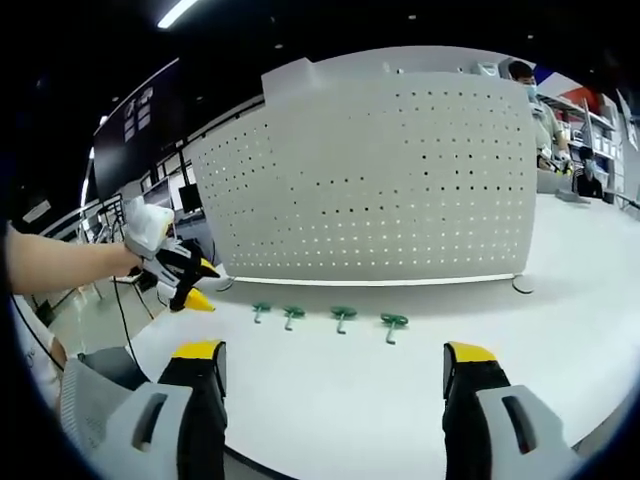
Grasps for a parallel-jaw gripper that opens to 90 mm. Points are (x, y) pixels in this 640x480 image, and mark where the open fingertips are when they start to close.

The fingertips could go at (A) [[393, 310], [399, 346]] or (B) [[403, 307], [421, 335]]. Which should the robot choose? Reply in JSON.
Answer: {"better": "A", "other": "slips"}

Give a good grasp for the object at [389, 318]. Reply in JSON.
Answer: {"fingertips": [[390, 310], [402, 340]]}

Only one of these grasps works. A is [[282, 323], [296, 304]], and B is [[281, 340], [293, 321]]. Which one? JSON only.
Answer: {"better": "A", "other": "misses"}

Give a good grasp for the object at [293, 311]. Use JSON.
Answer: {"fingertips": [[288, 324], [298, 304]]}

